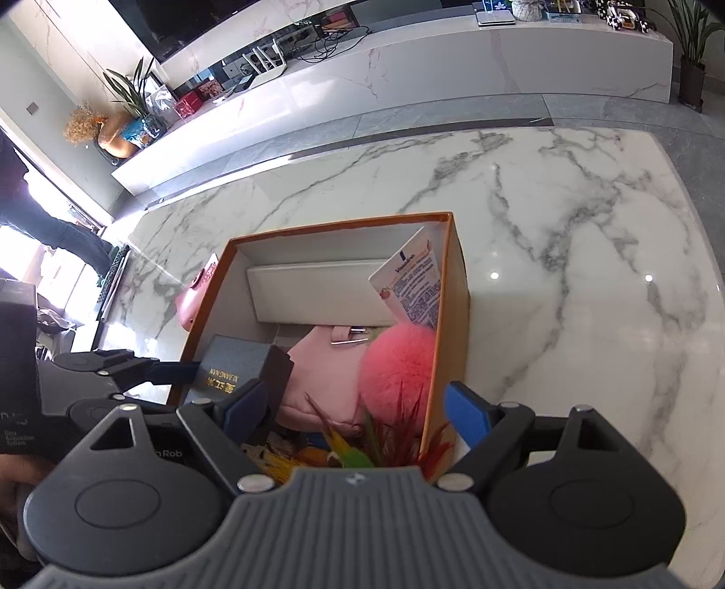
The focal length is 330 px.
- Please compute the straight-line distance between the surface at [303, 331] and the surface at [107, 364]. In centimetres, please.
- 21.0 centimetres
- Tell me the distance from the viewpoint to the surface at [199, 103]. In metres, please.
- 1.933 metres
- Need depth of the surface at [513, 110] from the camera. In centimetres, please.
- 101.2 centimetres
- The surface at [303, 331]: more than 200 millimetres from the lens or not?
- yep
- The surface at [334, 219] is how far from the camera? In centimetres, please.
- 43.3 centimetres
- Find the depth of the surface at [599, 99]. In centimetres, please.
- 77.5 centimetres
